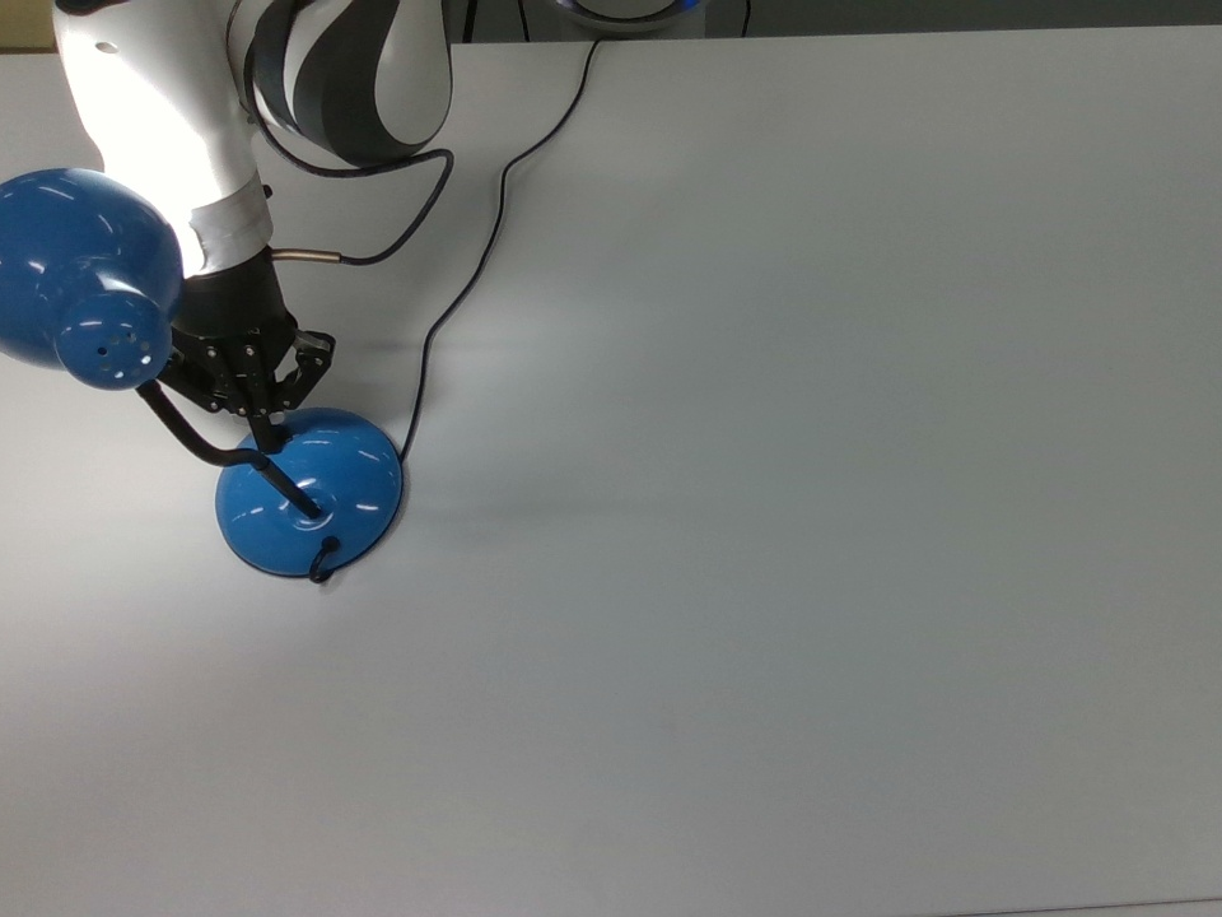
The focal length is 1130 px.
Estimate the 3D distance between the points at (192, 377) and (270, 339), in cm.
7.3
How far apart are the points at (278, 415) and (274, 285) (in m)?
0.118
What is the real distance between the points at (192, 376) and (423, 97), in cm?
28.5
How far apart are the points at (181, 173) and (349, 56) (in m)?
0.124
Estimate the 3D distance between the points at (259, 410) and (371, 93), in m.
0.281
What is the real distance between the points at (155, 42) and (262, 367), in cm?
24.2
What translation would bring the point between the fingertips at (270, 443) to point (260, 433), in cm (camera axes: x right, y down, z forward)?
0.1, -0.7, -2.2
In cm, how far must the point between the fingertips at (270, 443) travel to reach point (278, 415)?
3.5
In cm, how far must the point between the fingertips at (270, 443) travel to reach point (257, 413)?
3.5
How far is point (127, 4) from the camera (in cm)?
59.9
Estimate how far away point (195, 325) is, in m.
0.740
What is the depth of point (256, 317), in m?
0.752
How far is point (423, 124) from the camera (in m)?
0.686
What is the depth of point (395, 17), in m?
0.651
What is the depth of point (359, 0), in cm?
64.7
